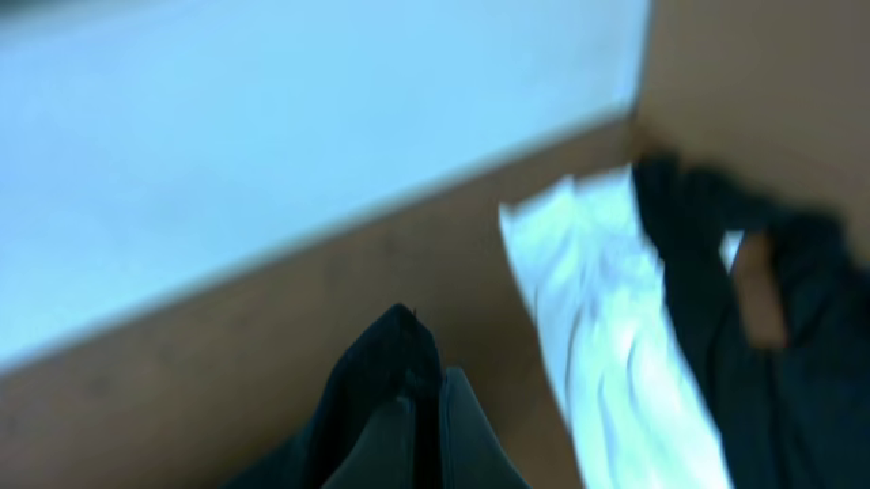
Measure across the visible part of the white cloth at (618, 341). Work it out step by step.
Real span ~ 13.3 cm
Endpoints: (545, 366), (671, 324)
Span in pixels = sqrt((671 - 545)**2 + (366 - 324)**2) = 133 px
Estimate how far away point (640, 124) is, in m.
0.677
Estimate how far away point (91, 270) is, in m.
0.562
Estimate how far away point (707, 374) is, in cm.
40.9
